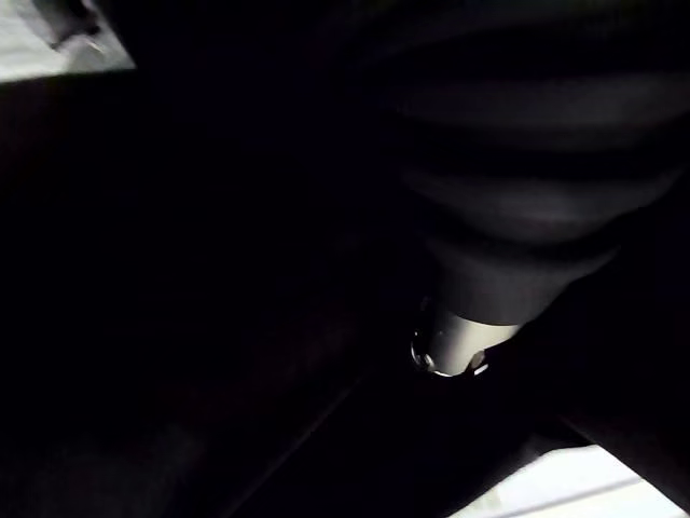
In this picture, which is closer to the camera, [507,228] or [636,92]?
[636,92]

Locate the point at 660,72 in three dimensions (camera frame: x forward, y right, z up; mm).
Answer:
(69, 65, 42)

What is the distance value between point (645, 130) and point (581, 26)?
22 mm

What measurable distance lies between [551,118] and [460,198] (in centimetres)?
2.3

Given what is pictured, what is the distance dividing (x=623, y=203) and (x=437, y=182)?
0.036 m

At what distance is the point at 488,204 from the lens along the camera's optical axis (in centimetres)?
6.8

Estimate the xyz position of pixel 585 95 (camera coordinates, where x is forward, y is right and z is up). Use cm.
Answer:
(5.1, 3.6, 2.7)

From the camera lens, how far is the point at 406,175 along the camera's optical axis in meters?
0.075

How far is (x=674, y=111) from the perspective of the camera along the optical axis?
0.056 metres

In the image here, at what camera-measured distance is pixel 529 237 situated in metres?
0.072

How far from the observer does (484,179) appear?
0.067 m

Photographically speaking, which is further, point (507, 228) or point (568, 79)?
point (507, 228)

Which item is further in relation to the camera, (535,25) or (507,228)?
(507,228)

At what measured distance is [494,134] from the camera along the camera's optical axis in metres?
0.062

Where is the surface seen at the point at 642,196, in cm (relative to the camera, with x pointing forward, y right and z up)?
(6.4, 5.6, 1.4)

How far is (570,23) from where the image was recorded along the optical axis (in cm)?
5.0

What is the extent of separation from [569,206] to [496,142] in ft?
0.063

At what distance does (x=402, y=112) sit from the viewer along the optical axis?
0.223 ft

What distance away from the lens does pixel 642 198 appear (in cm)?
6.4

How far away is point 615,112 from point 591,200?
0.055ft

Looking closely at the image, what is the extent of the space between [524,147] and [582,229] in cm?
2.3
